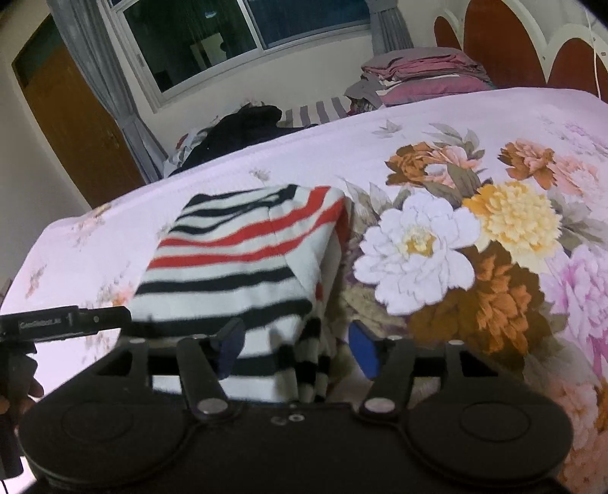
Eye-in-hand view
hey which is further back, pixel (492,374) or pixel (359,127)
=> It would be pixel (359,127).
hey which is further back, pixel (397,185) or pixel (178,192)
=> It would be pixel (178,192).
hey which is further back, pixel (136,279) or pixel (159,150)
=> It would be pixel (159,150).
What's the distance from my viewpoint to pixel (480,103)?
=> Its depth is about 39.0 cm.
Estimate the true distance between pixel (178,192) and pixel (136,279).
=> They're about 22.2 cm apart.
